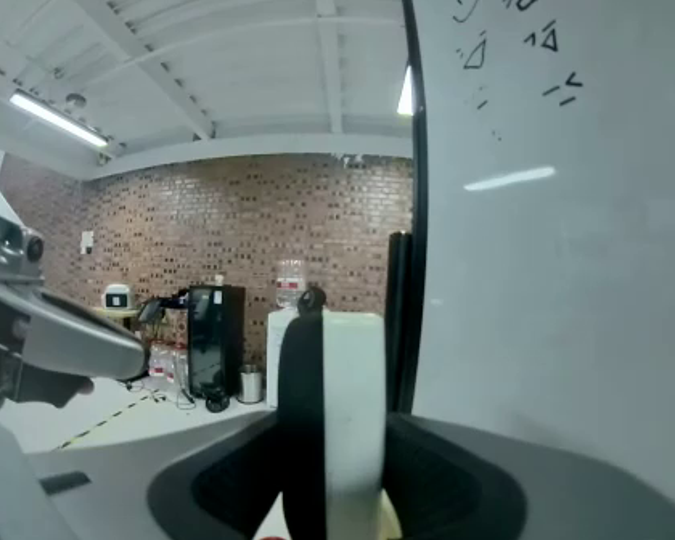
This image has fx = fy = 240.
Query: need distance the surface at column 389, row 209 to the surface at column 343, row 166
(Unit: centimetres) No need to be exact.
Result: Roughly 66 cm
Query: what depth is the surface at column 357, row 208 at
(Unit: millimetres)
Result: Roughly 2383 mm
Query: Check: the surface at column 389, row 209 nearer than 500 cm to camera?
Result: Yep
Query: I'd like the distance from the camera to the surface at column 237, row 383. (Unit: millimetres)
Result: Roughly 2042 mm
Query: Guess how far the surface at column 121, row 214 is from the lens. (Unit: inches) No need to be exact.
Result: Roughly 99 in
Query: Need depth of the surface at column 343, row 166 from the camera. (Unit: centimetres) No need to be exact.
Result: Roughly 242 cm
